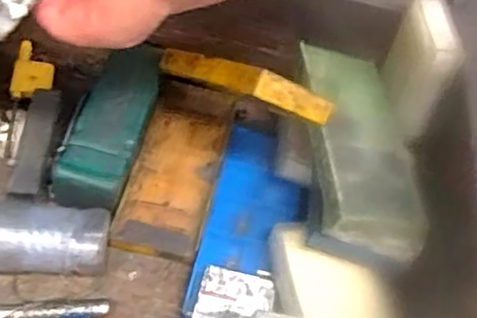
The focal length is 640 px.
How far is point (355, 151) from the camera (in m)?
0.26
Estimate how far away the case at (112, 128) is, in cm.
28.7
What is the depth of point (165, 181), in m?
0.29
